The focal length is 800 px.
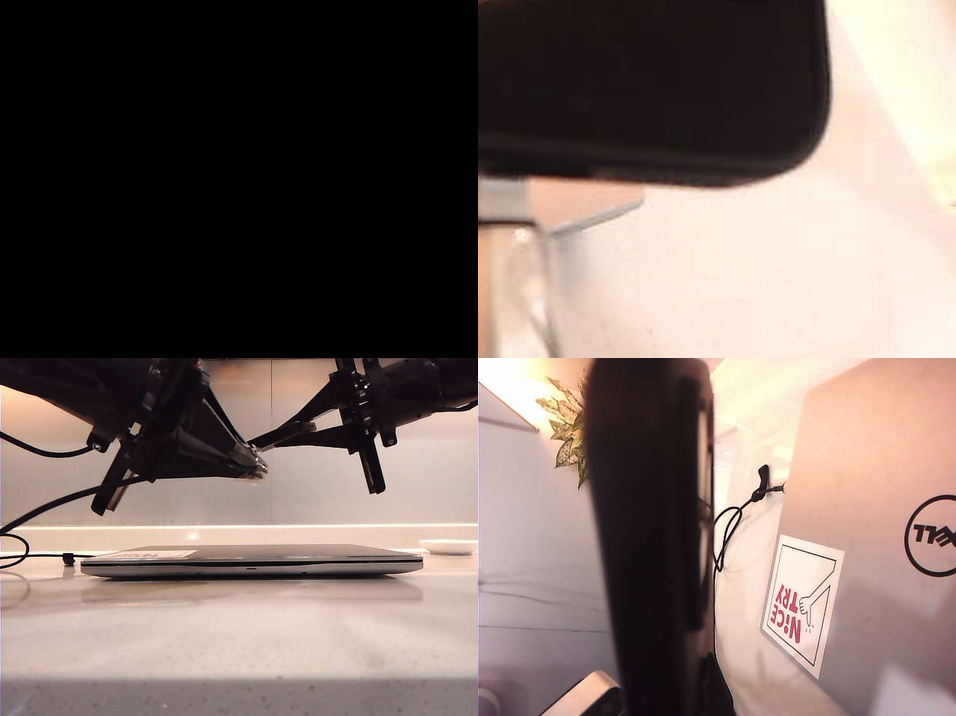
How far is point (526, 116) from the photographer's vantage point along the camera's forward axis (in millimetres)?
78

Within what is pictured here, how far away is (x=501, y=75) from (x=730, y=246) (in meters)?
0.263

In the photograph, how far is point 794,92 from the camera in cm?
9.8

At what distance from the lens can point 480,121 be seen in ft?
0.249

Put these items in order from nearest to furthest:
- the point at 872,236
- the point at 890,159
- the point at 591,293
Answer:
the point at 591,293 < the point at 872,236 < the point at 890,159

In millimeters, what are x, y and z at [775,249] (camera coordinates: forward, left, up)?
(363, -26, -32)

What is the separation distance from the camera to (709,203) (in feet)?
1.115

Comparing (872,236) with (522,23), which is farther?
(872,236)

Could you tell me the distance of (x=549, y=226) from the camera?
0.751 feet

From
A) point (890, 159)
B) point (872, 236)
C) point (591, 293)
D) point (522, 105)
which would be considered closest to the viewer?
point (522, 105)

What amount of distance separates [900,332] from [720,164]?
351mm

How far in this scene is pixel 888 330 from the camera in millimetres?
410

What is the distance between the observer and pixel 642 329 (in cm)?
27.1

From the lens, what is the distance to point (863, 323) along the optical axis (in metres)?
0.394

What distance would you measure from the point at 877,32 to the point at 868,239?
224 millimetres

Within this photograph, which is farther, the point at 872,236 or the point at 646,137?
the point at 872,236

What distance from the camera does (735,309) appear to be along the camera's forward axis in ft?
1.042

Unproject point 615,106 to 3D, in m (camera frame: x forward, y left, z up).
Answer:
(0.084, 0.011, 0.008)

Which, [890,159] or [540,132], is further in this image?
[890,159]

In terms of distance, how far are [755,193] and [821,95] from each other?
27.3 centimetres

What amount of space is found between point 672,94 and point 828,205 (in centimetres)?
34.2

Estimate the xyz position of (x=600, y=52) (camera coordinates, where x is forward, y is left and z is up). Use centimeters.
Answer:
(8.5, 1.2, 1.3)
